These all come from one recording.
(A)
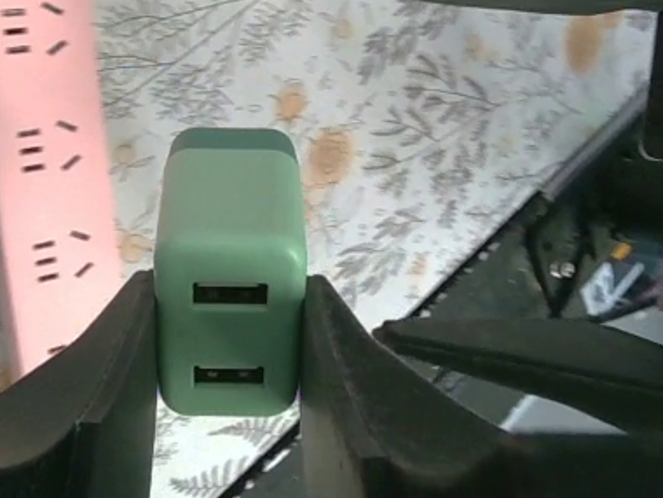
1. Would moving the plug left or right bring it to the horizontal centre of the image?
Right
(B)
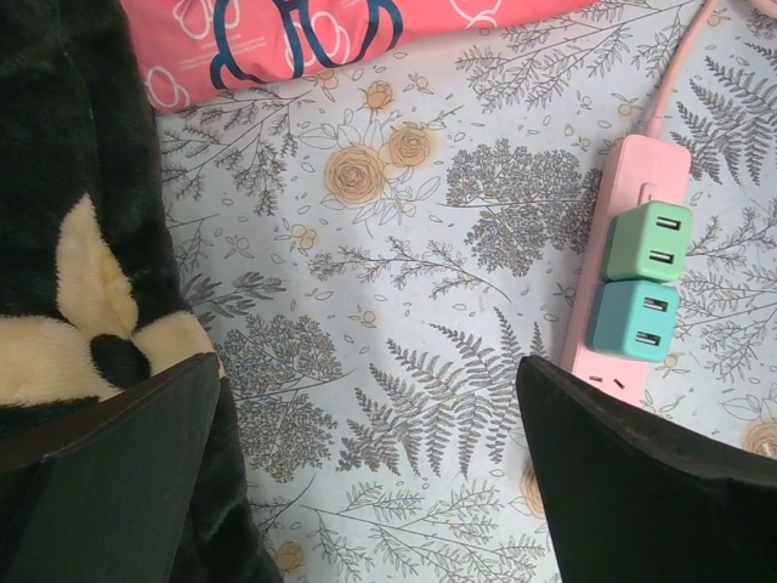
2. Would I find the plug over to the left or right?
Right
